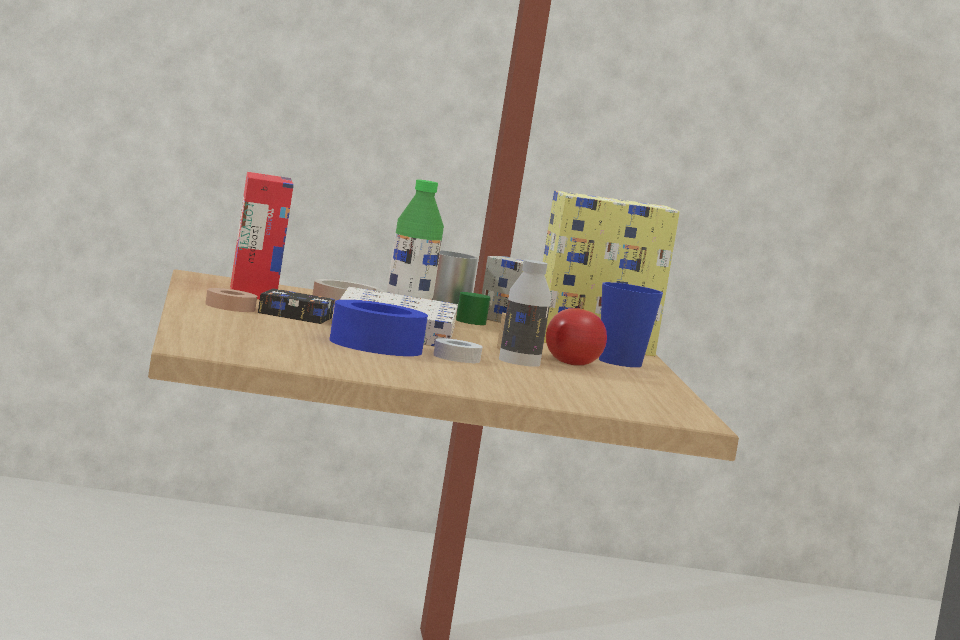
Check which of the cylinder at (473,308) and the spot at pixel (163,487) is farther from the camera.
Given the cylinder at (473,308) and the spot at pixel (163,487), the farther one from the lens is the spot at pixel (163,487).
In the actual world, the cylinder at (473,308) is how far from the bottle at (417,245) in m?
The direct distance between the cylinder at (473,308) and the bottle at (417,245) works out to 0.14 m.
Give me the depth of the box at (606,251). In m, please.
The photo places the box at (606,251) at a depth of 3.51 m.
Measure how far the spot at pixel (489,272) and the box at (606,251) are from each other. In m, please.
Going straight from the spot at pixel (489,272) to the box at (606,251) covers 0.21 m.
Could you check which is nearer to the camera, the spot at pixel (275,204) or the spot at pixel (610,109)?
Looking at the spot at pixel (275,204) and the spot at pixel (610,109), what sits nearer the lens is the spot at pixel (275,204).
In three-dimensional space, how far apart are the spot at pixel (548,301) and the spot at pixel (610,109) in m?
The direct distance between the spot at pixel (548,301) and the spot at pixel (610,109) works out to 2.84 m.
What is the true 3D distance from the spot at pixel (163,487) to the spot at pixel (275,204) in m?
The actual distance between the spot at pixel (163,487) and the spot at pixel (275,204) is close to 2.70 m.
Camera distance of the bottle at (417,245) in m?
Seen from the camera, the bottle at (417,245) lies at a depth of 3.50 m.
